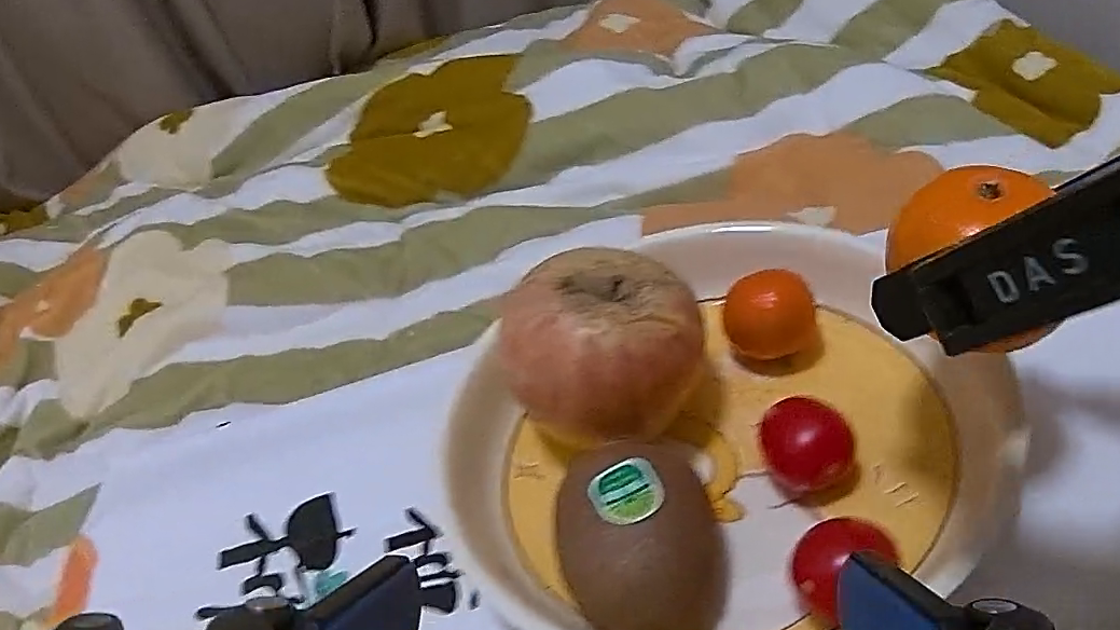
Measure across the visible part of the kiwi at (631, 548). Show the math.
True span ≈ 4.7 cm
Edge pixels: (558, 560), (722, 534)
Apparent span = sqrt((722 - 558)^2 + (560 - 534)^2) = 166 px
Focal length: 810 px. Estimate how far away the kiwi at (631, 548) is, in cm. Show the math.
Distance = focal length * true span / apparent span = 810 * 4.7 / 166 = 22.9 cm
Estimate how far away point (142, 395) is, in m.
0.678
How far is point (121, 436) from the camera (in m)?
0.652
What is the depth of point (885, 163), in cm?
68.3
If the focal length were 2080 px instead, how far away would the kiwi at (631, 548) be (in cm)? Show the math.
Distance = focal length * true span / apparent span = 2080 * 4.7 / 166 = 58.9 cm
